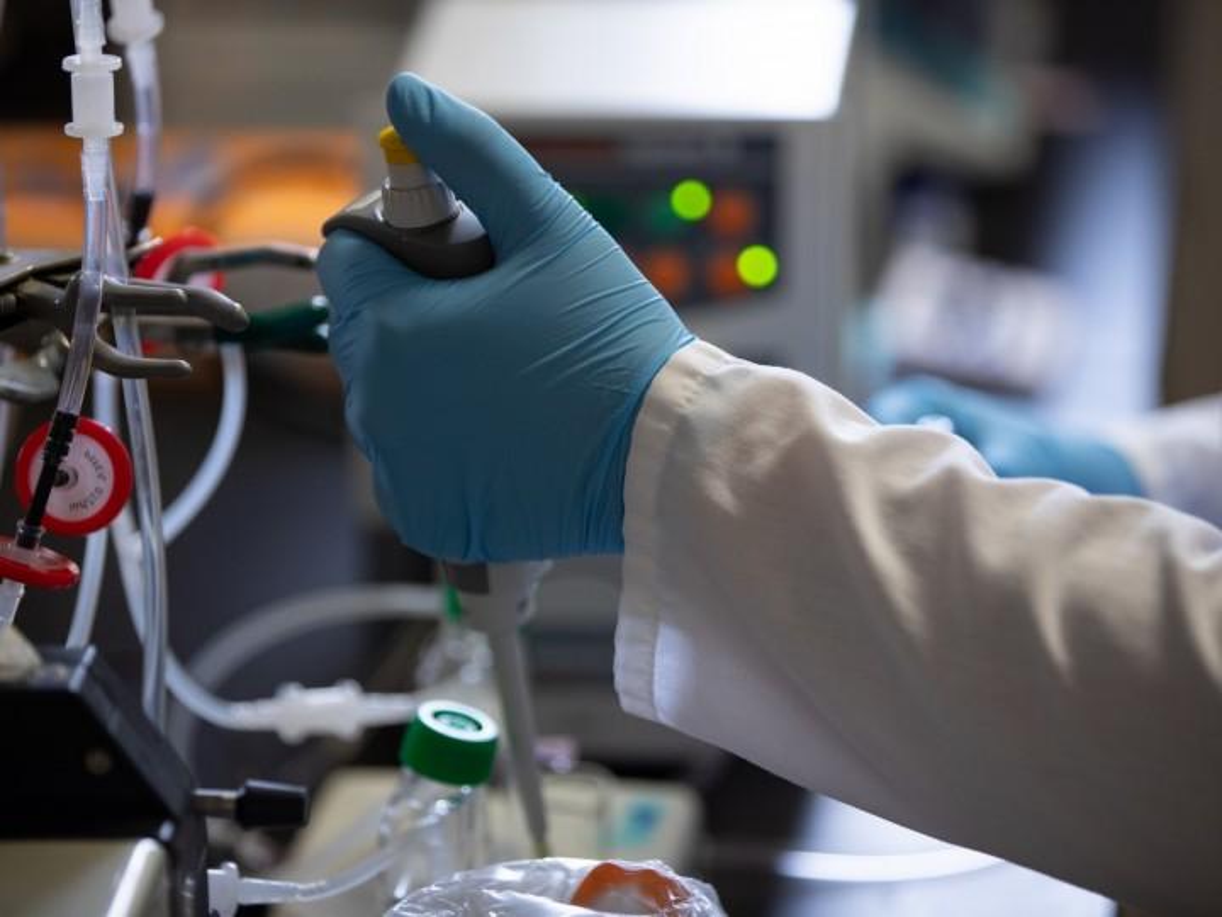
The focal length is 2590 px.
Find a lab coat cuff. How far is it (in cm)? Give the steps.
Location: (645, 522)
Opposite edges: (625, 708), (683, 348)
Size in the image = sqrt((683 - 625)**2 + (708 - 348)**2) = 365 px
Physical size ~ 11.5 cm
Depth = focal length * physical size / size in the image = 2590 * 11.5 / 365 = 81.6 cm
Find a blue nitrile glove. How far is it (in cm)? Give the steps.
Location: (498, 355)
Opposite edges: (457, 101), (525, 559)
Size in the image = sqrt((525 - 457)**2 + (559 - 101)**2) = 463 px
Physical size ~ 14.6 cm
Depth = focal length * physical size / size in the image = 2590 * 14.6 / 463 = 81.7 cm
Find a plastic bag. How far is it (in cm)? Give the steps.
Location: (562, 892)
Opposite edges: (386, 916), (715, 892)
Size in the image = sqrt((715 - 386)**2 + (916 - 892)**2) = 330 px
Physical size ~ 10.1 cm
Depth = focal length * physical size / size in the image = 2590 * 10.1 / 330 = 79.3 cm
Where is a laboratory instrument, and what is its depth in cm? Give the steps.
Location: (481, 590)
Opposite edges: (389, 126), (542, 855)
Size in the image = sqrt((542 - 389)**2 + (855 - 126)**2) = 745 px
Physical size ~ 23.4 cm
Depth = focal length * physical size / size in the image = 2590 * 23.4 / 745 = 81.4 cm
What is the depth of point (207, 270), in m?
0.869
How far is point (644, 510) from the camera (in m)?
0.812
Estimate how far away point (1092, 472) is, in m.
1.089
